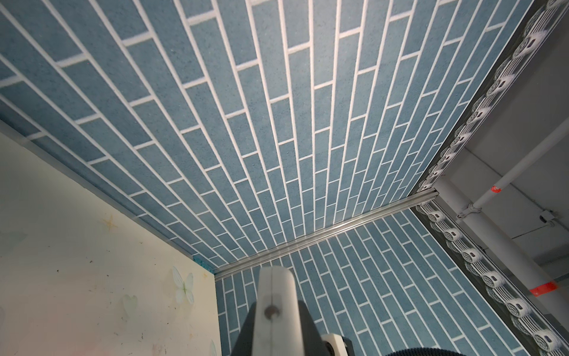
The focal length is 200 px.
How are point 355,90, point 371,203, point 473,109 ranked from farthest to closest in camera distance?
point 371,203
point 473,109
point 355,90

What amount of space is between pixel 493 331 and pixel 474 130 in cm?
55.2

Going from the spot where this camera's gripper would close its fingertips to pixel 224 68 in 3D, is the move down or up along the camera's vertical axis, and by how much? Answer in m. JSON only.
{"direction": "up", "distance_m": 0.225}

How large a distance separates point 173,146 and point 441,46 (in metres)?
0.52

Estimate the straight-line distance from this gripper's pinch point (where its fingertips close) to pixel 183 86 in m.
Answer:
0.32

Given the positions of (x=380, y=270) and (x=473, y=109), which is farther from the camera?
(x=380, y=270)

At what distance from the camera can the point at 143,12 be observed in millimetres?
232

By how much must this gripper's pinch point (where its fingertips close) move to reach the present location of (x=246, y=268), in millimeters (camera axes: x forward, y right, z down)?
(711, -121, 228)

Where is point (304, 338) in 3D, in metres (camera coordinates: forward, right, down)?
(0.071, 0.010, 0.048)

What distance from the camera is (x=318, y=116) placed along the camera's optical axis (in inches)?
15.83

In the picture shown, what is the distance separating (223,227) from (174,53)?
16.92 inches

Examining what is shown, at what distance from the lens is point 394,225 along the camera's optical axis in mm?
795

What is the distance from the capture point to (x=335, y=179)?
0.58 m

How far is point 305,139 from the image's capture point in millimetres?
436

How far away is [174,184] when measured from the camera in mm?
428

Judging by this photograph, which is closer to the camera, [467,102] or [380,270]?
[467,102]

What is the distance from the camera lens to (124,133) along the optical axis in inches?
12.76

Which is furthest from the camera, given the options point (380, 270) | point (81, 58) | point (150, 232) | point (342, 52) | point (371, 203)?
point (371, 203)

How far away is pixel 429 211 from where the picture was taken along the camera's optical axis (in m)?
0.80

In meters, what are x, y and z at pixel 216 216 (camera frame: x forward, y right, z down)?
(0.550, -0.167, 0.057)

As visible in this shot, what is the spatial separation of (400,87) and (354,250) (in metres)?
0.55

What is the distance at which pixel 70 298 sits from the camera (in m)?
0.26

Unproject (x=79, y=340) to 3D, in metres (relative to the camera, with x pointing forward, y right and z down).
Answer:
(0.255, -0.254, 0.174)

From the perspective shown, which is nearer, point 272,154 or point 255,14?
point 255,14

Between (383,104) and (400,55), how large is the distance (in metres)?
0.09

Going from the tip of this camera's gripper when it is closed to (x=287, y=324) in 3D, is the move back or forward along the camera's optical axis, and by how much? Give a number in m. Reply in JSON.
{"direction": "back", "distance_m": 0.019}

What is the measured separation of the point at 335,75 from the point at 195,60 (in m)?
0.23
